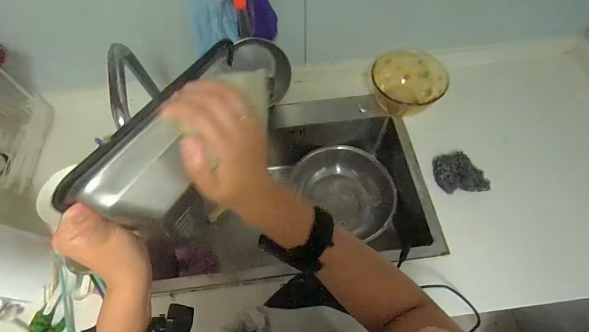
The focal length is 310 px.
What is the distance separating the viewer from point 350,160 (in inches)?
34.68

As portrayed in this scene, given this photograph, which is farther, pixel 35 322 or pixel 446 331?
pixel 35 322

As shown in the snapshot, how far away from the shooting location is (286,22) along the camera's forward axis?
0.709 meters

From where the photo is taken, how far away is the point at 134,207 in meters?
0.256

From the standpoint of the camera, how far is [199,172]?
0.808 ft

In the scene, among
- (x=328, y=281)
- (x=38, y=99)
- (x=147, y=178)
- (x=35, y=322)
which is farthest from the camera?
(x=38, y=99)

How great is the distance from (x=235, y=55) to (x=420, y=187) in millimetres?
564

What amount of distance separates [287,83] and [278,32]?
126 mm

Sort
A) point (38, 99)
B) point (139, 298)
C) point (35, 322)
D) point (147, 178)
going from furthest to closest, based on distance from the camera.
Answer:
1. point (38, 99)
2. point (35, 322)
3. point (139, 298)
4. point (147, 178)

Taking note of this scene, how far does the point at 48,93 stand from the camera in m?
0.802

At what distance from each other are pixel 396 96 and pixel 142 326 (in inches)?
27.92

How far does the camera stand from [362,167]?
2.854 ft

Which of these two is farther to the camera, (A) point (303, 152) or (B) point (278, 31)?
(A) point (303, 152)

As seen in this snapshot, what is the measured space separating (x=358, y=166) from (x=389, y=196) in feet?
0.388

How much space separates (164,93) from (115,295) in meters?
0.205

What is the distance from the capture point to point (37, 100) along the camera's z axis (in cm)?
79.9

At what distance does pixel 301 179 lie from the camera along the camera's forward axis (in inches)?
35.39

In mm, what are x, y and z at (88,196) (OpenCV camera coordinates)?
(-158, 23, 234)

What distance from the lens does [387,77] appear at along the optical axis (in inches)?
31.11

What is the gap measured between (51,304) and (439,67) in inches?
38.95

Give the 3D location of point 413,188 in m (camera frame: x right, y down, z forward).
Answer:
(0.283, 0.054, 0.722)

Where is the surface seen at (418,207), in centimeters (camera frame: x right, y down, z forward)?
(28.7, 9.5, 70.5)

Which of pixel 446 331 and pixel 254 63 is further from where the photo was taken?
pixel 254 63
